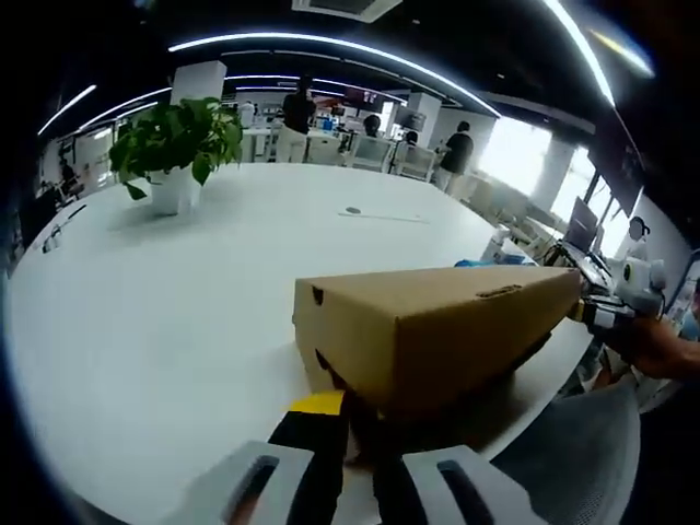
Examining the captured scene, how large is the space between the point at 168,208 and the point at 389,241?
54.9 centimetres

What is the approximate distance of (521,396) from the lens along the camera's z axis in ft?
0.805

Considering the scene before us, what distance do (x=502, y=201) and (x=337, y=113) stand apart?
4540 millimetres

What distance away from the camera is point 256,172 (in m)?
0.739

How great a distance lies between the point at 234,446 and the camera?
0.145 meters

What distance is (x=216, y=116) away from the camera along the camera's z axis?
34.9 centimetres

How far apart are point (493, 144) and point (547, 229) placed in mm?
3128

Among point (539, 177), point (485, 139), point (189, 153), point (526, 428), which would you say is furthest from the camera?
point (485, 139)

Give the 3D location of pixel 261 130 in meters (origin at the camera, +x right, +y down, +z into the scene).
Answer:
(-1.372, -2.143, 2.460)

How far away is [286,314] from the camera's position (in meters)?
0.281

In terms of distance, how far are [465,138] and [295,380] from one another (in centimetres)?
358.6

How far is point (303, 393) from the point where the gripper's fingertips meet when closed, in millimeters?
116

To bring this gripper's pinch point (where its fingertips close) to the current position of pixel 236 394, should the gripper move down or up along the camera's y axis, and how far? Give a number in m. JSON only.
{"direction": "down", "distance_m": 0.058}

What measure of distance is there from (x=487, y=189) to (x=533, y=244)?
229.7 centimetres

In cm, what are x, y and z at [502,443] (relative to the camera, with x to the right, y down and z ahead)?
(17.1, 19.1, 18.8)

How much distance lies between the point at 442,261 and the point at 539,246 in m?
2.017

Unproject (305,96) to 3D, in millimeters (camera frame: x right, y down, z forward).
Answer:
(-599, -2052, 1839)

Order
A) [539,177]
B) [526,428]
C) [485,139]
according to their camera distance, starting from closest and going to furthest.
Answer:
[526,428]
[539,177]
[485,139]

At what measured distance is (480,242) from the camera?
660 mm

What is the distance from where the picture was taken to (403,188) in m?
0.921

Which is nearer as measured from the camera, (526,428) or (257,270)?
(526,428)

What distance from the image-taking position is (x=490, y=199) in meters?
3.551

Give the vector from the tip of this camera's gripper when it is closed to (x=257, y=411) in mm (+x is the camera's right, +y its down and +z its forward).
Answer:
(-96, 70, 56)

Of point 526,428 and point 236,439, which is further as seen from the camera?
point 526,428

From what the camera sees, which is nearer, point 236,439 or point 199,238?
point 236,439

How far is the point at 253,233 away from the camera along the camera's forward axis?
1.340 feet

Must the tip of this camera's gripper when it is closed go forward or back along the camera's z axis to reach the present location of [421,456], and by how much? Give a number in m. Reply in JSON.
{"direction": "back", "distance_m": 0.066}
